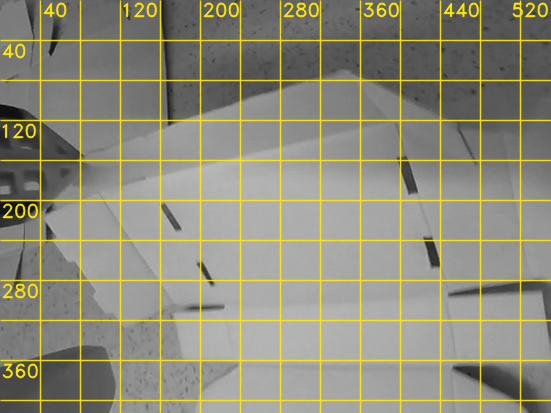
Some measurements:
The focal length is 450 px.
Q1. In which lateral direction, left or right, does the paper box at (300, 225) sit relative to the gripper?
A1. left

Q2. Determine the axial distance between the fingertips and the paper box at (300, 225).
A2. 13.8 centimeters

